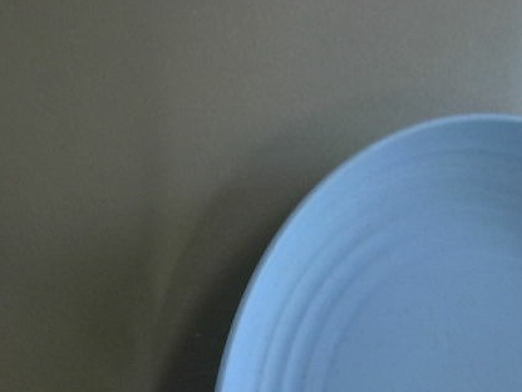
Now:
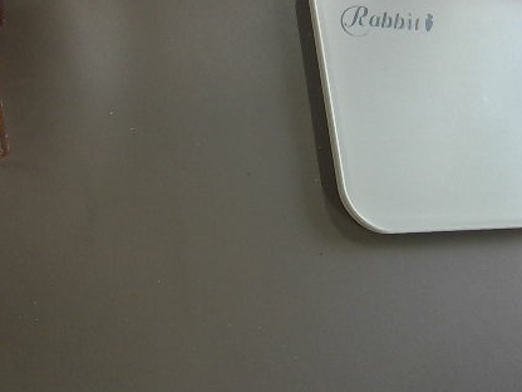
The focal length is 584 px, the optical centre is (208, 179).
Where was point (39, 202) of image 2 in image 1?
out of view
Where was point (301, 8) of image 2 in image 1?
out of view
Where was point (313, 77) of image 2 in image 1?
out of view
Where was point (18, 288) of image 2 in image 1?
out of view
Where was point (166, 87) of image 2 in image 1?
out of view
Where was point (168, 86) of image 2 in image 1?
out of view
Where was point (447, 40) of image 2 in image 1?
out of view
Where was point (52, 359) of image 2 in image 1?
out of view
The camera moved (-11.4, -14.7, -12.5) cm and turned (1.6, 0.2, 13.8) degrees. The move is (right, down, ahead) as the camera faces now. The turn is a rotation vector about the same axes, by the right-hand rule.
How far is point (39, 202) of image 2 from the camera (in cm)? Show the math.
In image 1: out of view, so can't triangulate
Depth ≈ 35.4 cm
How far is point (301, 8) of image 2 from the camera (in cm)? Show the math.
In image 1: out of view, so can't triangulate
Depth ≈ 45.3 cm
